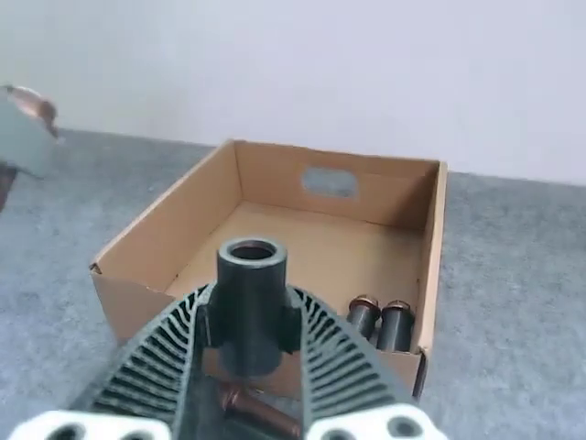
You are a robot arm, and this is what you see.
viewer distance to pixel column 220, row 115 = 49.6 centimeters
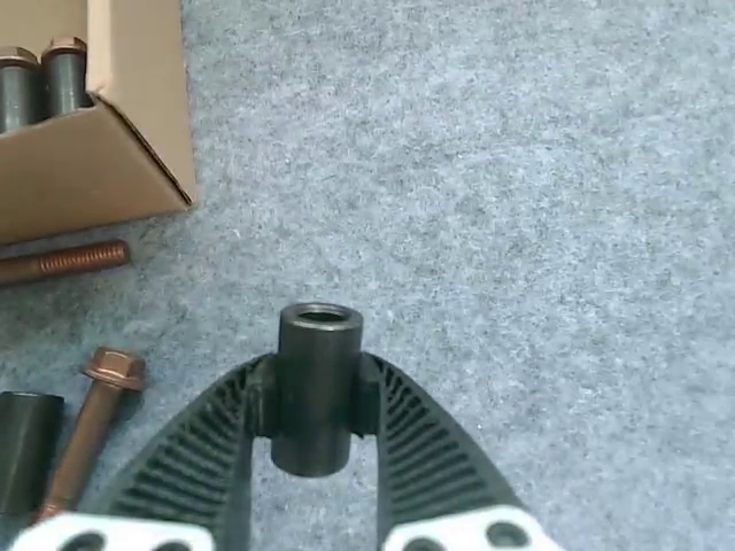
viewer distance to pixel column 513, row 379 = 16.8 centimeters
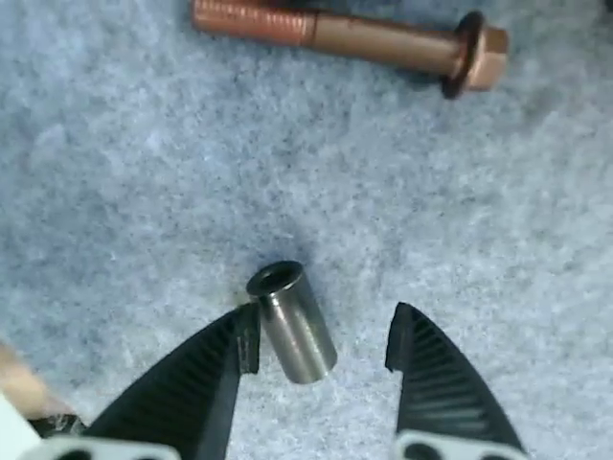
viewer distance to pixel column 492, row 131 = 12.5 centimeters
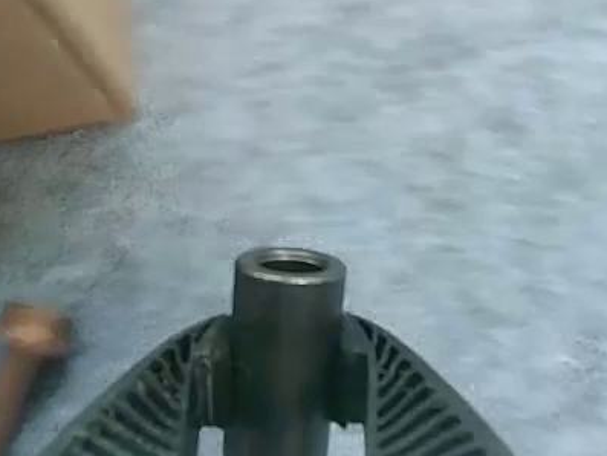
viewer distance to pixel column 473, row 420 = 9.6 centimeters
